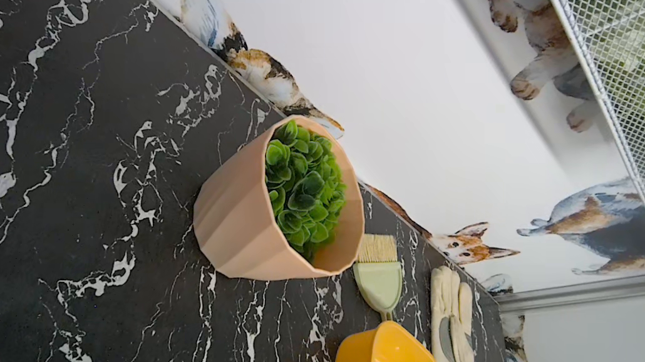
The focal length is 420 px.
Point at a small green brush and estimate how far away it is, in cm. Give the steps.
Position in the image: (377, 267)
Edge pixels: (378, 235), (378, 311)
Span in pixels = 311 − 235 = 76 px
True span ≈ 10.4 cm
Distance = focal length × true span ÷ span in pixels = 420 × 10.4 ÷ 76 = 57.5 cm
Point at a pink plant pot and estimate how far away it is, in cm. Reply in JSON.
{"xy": [244, 244], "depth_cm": 34.9}
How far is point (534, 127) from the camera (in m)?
0.570
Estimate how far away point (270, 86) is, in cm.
57.2
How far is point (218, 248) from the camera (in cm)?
38.0
